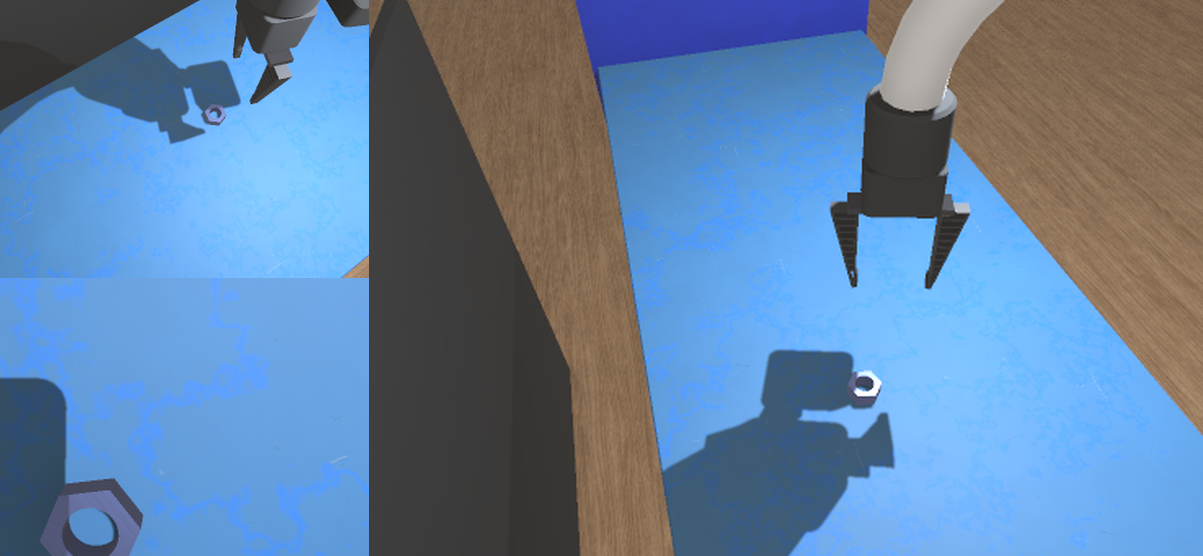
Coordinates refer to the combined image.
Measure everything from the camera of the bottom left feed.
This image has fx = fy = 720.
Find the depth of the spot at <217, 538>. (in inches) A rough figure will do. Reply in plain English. It's roughly 11 in from the lens.
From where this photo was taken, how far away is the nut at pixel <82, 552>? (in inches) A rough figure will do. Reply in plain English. I'd estimate 11 in.
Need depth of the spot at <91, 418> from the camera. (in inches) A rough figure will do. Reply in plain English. I'd say 11 in.
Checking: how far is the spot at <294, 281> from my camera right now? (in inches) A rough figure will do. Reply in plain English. 10 in, roughly.
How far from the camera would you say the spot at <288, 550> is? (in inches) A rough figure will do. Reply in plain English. Looks like 11 in.
